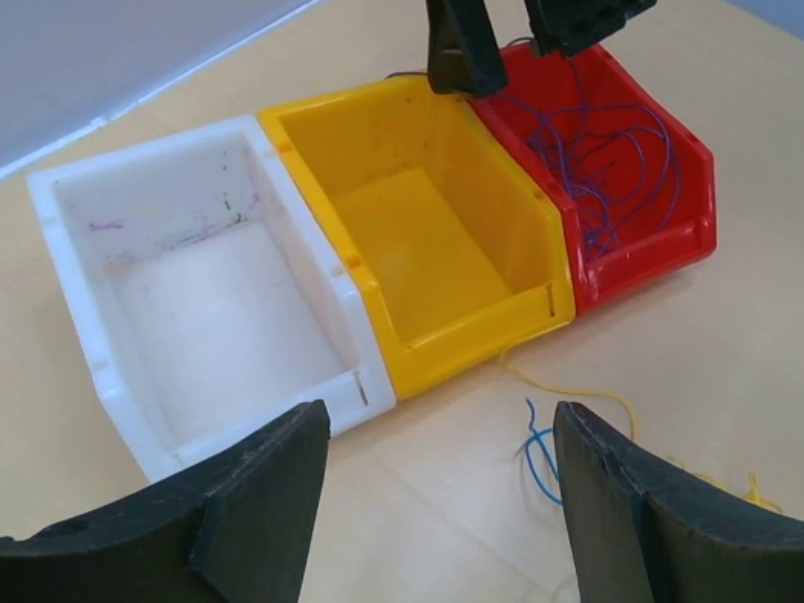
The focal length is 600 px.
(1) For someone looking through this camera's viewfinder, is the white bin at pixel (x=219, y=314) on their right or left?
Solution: left
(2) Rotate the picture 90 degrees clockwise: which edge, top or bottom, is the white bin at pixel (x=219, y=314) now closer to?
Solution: top
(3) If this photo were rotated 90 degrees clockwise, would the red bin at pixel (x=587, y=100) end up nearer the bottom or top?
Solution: bottom
